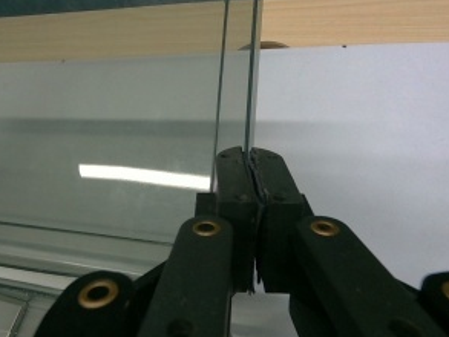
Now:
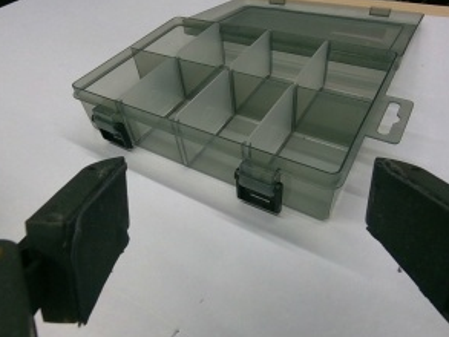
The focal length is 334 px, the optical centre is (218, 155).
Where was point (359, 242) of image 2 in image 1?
out of view
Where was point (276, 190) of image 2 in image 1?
out of view
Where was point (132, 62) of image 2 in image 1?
out of view
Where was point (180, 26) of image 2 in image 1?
out of view
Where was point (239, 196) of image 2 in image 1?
out of view
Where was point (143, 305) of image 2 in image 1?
out of view
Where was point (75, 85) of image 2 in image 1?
out of view
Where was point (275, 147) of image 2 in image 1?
out of view
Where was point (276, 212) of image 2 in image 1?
out of view
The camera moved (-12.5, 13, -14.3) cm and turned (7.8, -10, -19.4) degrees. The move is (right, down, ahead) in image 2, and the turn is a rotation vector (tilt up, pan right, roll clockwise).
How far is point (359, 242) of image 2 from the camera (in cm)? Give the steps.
In image 1: out of view, so can't triangulate
Depth by eye ≈ 17.5 cm
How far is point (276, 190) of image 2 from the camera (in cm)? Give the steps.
In image 1: out of view, so can't triangulate
Depth by eye ≈ 17.6 cm
